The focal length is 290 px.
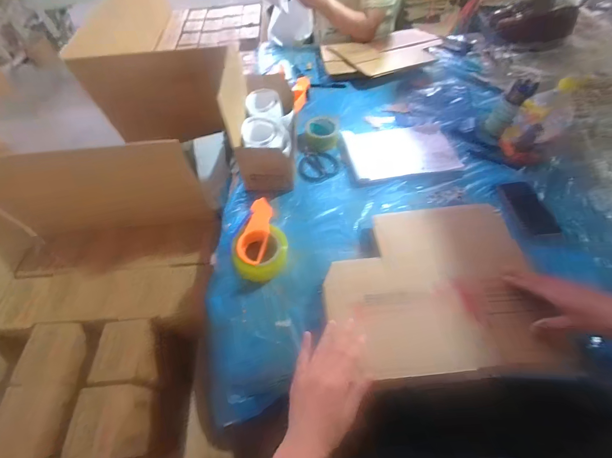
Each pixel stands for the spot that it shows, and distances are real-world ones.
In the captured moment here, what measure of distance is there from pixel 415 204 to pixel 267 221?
13.98 inches

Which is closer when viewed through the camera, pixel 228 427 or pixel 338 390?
pixel 338 390

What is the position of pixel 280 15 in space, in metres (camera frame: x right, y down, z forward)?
(-0.109, -0.896, 1.231)

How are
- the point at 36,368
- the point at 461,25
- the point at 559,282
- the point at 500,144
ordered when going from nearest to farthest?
1. the point at 559,282
2. the point at 36,368
3. the point at 500,144
4. the point at 461,25

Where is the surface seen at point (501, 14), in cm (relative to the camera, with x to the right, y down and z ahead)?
(78.4, -86.4, 117.9)

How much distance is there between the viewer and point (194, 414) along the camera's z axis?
559 millimetres

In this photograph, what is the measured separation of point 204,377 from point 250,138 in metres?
0.554

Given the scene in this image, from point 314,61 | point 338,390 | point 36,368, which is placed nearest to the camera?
point 338,390

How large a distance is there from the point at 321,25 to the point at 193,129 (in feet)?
2.720

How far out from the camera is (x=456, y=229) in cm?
58.6

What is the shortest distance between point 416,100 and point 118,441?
1.180 metres

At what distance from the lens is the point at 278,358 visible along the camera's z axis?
0.551 metres

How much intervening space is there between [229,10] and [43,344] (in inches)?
76.47

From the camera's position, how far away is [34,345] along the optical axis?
2.138 ft

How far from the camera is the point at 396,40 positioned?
130.1 centimetres

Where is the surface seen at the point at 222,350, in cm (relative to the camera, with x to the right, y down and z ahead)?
(-15.9, 23.0, 55.8)

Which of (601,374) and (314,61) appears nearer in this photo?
(601,374)

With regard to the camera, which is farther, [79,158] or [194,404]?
[79,158]

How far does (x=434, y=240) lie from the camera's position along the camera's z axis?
0.571m

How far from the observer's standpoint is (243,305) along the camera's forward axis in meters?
0.579

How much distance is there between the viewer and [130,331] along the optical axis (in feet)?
2.145

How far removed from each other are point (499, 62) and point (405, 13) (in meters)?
1.396

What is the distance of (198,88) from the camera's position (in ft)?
3.421
